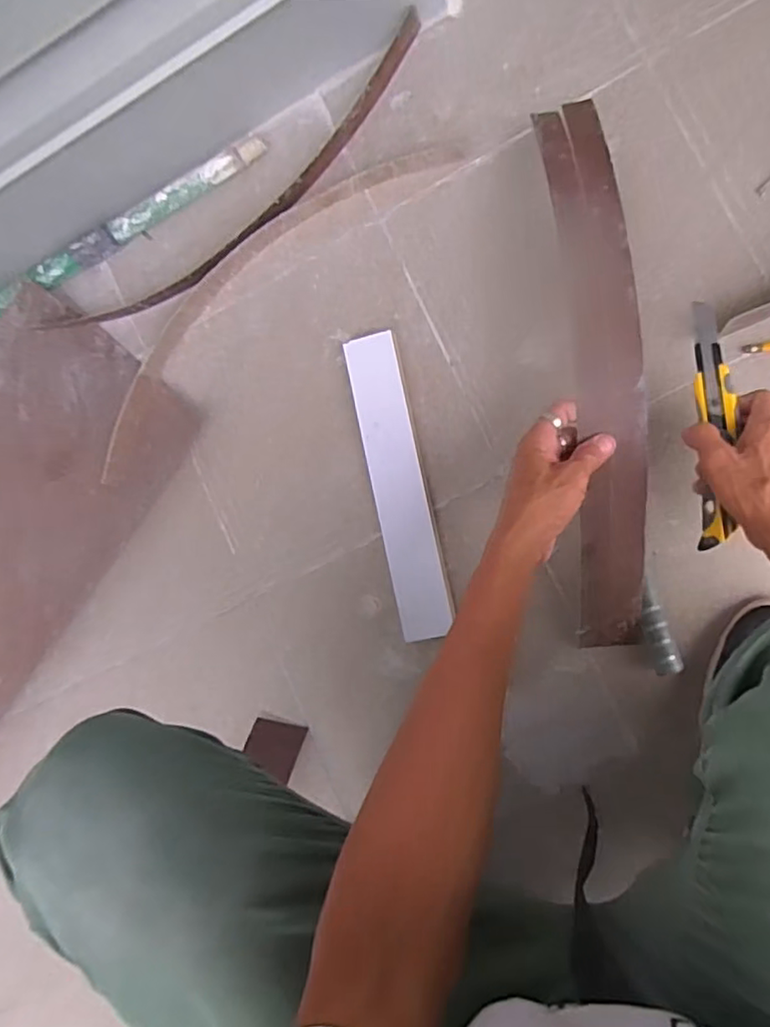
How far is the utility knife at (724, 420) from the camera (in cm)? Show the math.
Opposite edges: (711, 307), (718, 546)
True size across the view ≈ 19.8 cm
Apparent size = √((718 - 711)² + (546 - 307)²) = 239 px
Focal length ≈ 610 px
Depth = focal length · true size / apparent size = 610 · 19.8 / 239 = 50.5 cm
